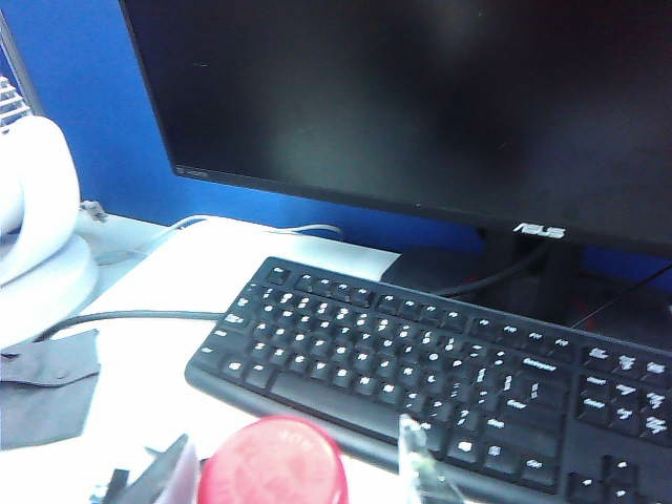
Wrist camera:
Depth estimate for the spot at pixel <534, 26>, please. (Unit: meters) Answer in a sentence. The distance from the camera to the spot at pixel <534, 26> is 0.252m.
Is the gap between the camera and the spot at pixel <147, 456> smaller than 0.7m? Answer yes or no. yes
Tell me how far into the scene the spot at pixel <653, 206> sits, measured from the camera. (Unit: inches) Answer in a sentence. The spot at pixel <653, 206> lies at roughly 11.1in from the camera.
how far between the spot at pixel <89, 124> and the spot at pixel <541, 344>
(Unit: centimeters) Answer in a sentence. A straight line from the spot at pixel <89, 124> to the spot at pixel <541, 344> would be 61.4cm long.
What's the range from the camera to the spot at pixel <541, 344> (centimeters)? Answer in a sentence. The estimated depth of the spot at pixel <541, 344> from the camera is 37.3cm.
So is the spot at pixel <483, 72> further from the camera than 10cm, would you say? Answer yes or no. yes
